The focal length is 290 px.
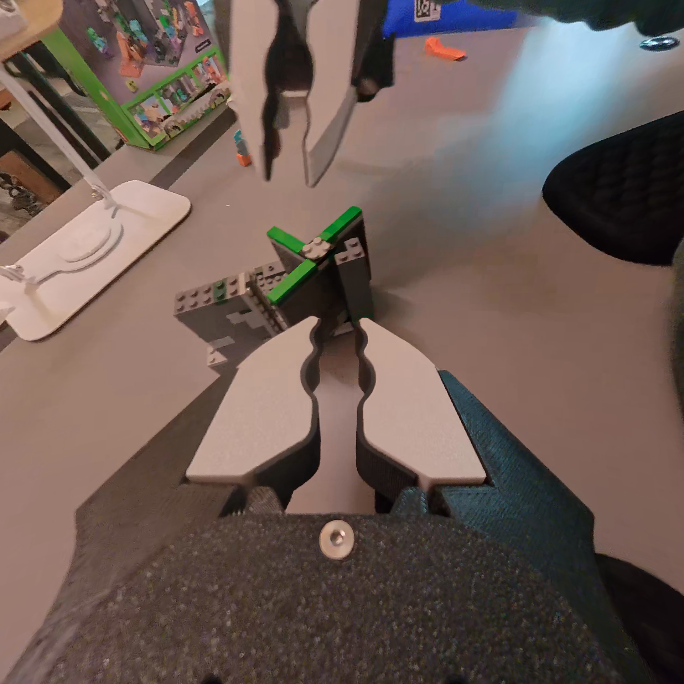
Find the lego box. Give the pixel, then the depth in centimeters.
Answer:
(148, 74), 40.5 centimeters

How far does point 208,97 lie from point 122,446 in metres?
0.541

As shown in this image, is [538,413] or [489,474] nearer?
[489,474]

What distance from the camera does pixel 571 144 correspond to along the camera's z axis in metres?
0.275

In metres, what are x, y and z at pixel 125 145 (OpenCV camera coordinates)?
(-0.362, -0.330, 0.481)

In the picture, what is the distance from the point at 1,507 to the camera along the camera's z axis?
0.208m

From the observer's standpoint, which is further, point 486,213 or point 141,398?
point 486,213

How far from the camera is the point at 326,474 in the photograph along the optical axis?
0.582ft

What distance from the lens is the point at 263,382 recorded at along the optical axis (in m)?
0.088

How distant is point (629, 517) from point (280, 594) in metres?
0.187

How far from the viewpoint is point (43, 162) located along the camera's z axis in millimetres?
1366

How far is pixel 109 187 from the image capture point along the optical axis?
419 millimetres

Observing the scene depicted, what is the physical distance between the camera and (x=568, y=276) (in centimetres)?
21.0

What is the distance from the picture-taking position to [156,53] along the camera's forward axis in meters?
0.403

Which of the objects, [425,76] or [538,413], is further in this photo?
[425,76]

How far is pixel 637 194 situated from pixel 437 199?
0.469ft

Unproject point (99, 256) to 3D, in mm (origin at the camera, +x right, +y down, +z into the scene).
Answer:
(-274, -96, 323)

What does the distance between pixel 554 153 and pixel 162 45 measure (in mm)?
531
